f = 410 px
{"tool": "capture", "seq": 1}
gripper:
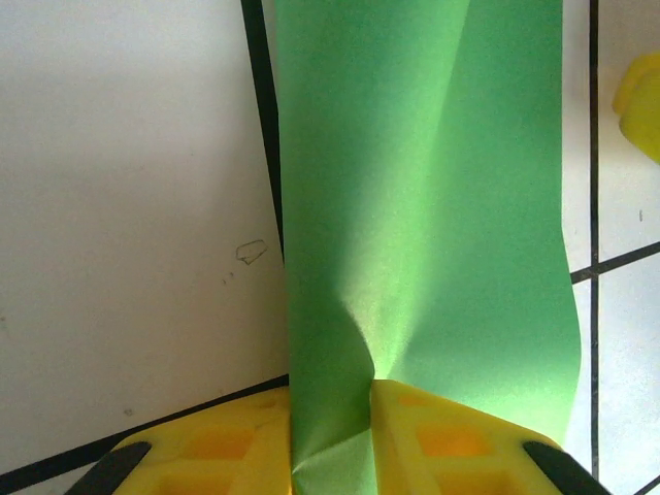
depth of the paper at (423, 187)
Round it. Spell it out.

Ten centimetres

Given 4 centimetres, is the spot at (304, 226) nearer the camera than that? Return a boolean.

False

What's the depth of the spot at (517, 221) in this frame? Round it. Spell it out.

Eleven centimetres

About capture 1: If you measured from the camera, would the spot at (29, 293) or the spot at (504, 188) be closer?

The spot at (29, 293)

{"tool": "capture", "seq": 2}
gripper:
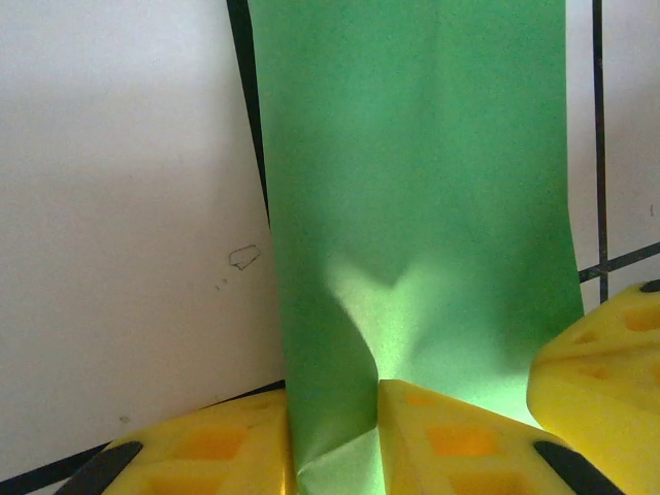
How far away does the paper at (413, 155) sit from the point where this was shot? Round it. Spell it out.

Nine centimetres

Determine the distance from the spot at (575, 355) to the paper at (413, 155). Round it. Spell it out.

Six centimetres

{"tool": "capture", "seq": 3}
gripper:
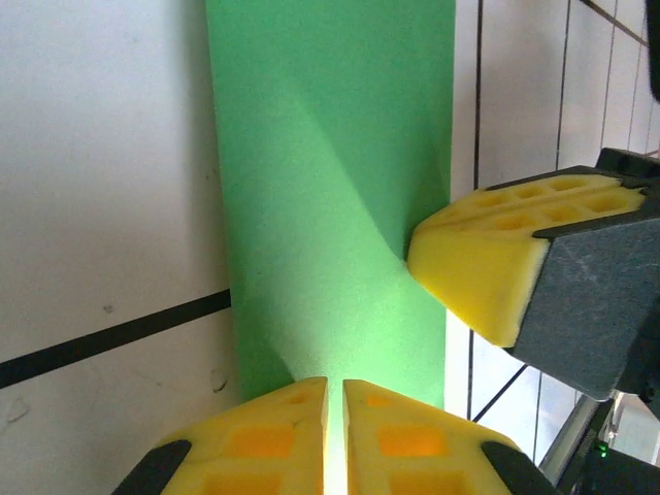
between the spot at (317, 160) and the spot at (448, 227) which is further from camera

The spot at (448, 227)

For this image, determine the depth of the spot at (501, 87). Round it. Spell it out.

Seventeen centimetres

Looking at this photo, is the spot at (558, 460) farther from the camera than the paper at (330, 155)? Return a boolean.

True

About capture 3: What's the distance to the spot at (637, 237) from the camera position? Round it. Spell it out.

Ten centimetres

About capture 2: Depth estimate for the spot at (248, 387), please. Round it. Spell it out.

Nine centimetres

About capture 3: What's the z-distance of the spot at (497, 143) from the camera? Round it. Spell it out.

Seventeen centimetres

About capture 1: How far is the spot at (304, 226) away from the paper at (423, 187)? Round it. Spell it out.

Three centimetres

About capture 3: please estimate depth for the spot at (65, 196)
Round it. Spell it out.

Six centimetres

